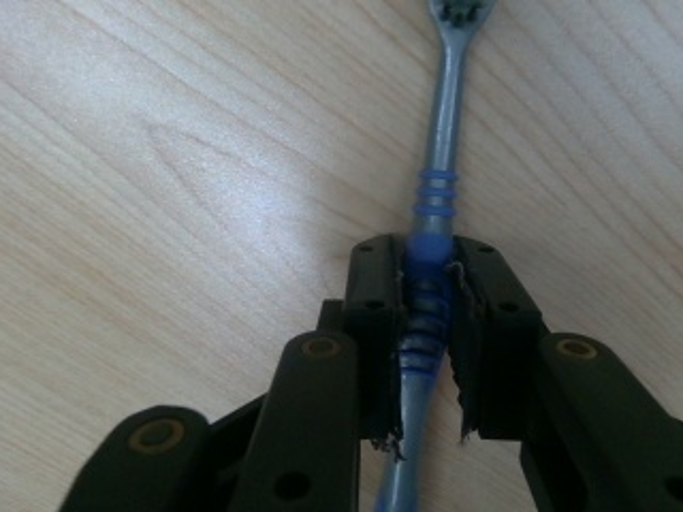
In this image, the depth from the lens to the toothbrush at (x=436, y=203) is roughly 8 cm.
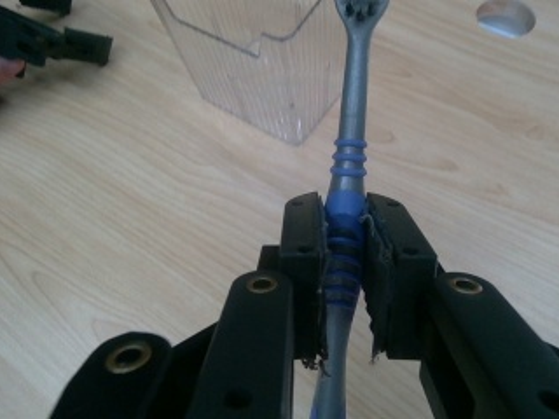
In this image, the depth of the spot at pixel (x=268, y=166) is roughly 28 cm.
